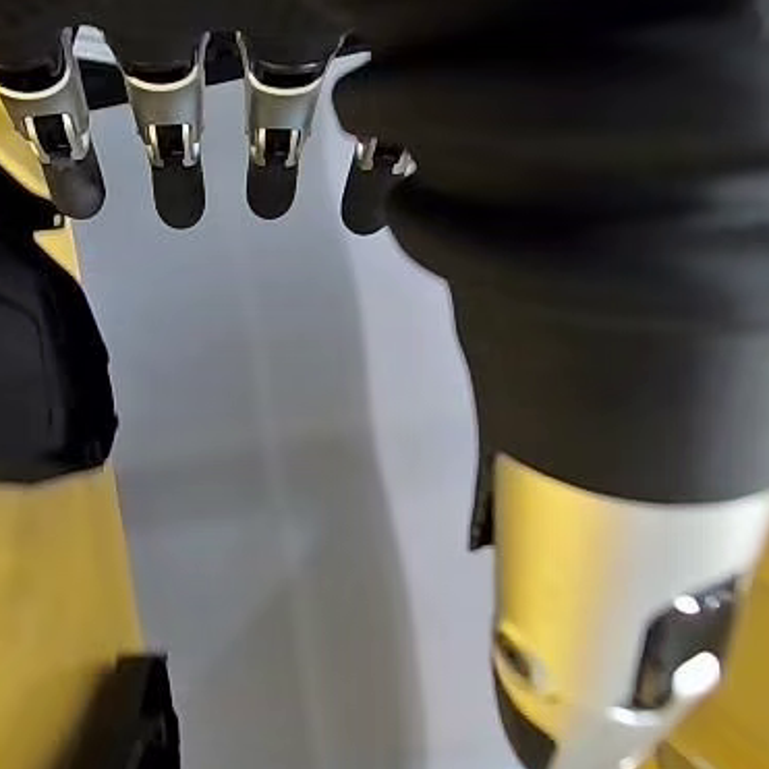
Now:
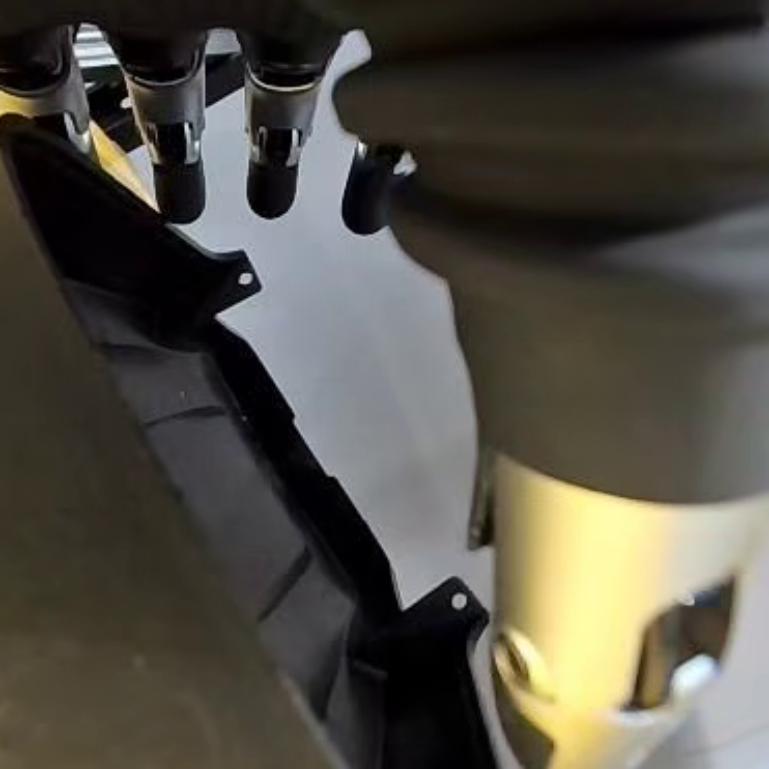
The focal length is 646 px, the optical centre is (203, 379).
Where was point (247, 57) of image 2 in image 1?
on the gripper
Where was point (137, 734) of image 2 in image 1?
out of view
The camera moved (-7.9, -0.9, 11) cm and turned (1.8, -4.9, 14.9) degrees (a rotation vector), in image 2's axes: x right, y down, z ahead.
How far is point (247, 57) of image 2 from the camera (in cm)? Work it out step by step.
In image 1: it moves with the camera, so can't triangulate
Estimated depth ≈ 13.9 cm
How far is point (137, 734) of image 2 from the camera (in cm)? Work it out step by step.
In image 1: out of view, so can't triangulate
Estimated depth ≈ 6.3 cm
